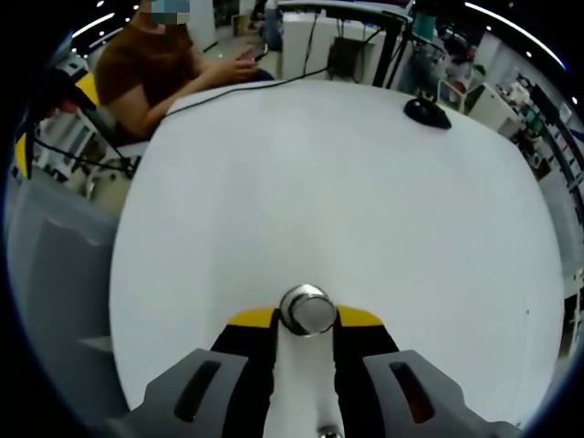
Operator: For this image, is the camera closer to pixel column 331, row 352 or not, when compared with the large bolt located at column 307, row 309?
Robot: no
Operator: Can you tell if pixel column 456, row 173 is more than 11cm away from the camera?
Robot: yes
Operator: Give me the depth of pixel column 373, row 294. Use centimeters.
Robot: ~14.3cm
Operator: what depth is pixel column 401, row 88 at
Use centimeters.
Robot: ~132.6cm
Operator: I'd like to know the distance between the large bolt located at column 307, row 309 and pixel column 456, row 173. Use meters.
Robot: ~0.287m
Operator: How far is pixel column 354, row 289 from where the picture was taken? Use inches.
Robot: ~5.7in
